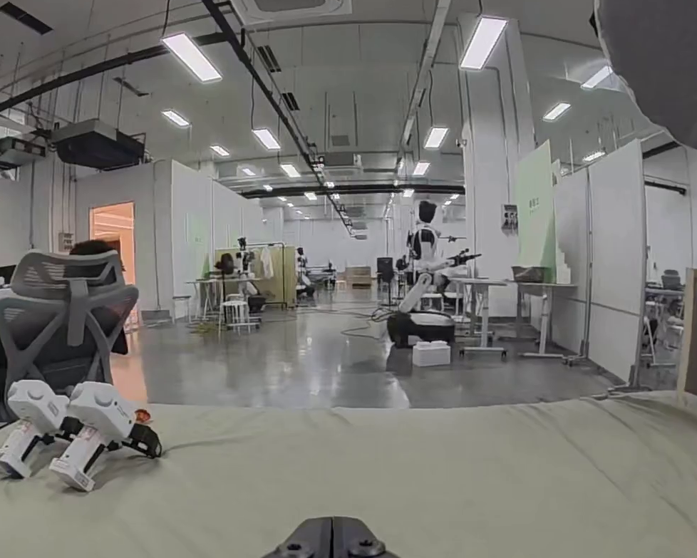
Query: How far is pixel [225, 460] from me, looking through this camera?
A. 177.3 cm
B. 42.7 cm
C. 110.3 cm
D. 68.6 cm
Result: D
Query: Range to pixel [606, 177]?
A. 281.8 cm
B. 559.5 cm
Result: A
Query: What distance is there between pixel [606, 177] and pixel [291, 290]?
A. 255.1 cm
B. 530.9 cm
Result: B
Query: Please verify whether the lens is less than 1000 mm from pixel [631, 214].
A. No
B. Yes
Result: A
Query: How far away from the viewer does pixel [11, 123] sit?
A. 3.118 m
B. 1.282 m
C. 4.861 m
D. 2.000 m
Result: C
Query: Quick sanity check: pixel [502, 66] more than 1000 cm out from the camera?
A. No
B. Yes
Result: A
